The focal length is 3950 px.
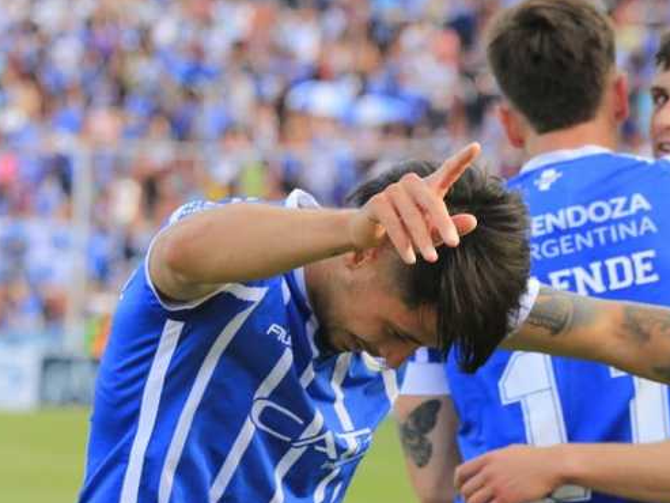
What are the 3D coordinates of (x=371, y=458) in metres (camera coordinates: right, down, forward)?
(0.32, 1.80, 34.28)

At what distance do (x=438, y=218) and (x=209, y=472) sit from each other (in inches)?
59.2

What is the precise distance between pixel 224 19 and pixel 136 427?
49177mm

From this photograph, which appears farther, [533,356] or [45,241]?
[45,241]

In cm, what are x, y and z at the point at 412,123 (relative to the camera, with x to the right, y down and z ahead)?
(95, -157, 4831)

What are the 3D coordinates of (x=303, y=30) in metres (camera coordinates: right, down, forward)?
(-0.43, -3.01, 53.87)

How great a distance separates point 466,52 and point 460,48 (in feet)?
0.99

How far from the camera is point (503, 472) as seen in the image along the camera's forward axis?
783cm

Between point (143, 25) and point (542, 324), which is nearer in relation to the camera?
point (542, 324)

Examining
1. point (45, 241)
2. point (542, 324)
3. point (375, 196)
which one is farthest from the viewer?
point (45, 241)

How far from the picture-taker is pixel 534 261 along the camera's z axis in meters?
8.32

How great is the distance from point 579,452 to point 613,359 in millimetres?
414

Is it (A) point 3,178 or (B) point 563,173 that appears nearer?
(B) point 563,173

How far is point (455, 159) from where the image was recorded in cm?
586

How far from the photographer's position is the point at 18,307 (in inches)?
1691

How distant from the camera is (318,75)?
5192 cm

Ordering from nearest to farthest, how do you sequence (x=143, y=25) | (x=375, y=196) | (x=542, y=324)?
(x=375, y=196)
(x=542, y=324)
(x=143, y=25)

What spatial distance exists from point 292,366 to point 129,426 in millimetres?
308

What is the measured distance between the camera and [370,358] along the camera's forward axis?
23.9ft

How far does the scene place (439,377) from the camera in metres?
8.64

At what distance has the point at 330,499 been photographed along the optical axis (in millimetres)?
7737

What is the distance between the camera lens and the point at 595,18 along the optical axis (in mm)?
8714

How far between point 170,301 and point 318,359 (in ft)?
1.88
